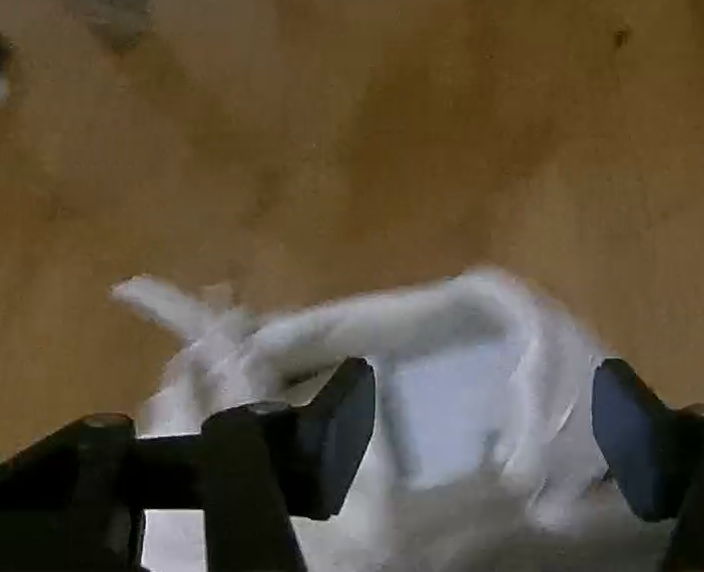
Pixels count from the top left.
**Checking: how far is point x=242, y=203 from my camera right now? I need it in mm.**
~390mm

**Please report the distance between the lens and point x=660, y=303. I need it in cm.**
~25.2cm

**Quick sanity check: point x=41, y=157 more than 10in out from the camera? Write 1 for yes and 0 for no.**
1

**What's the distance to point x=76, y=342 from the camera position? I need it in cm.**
~39.6cm

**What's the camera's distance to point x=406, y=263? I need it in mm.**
~317mm

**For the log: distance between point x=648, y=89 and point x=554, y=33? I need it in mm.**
~69mm

